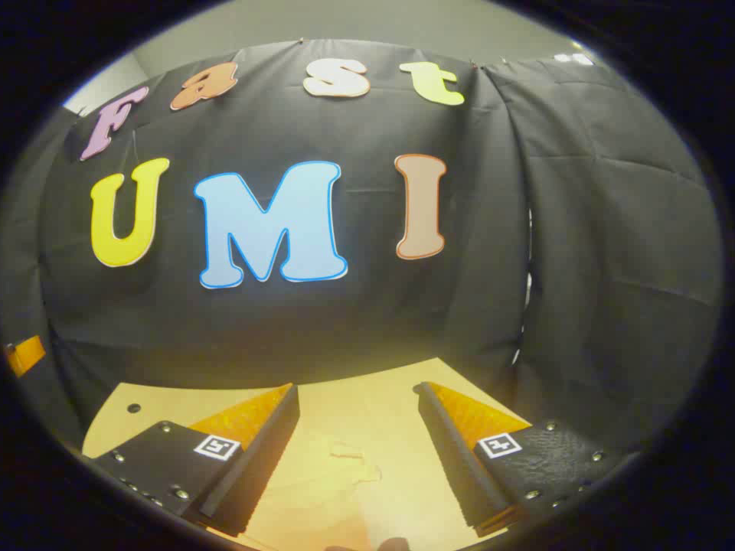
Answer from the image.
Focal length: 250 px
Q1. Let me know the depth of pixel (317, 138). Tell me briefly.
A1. Depth: 511 millimetres.

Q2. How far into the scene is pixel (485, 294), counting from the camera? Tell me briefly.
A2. Looks like 662 millimetres.

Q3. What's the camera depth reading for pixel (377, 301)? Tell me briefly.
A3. About 645 millimetres.

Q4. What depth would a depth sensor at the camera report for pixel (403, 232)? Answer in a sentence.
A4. Pixel (403, 232) sits about 620 millimetres away.

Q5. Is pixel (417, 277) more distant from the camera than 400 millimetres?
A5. yes

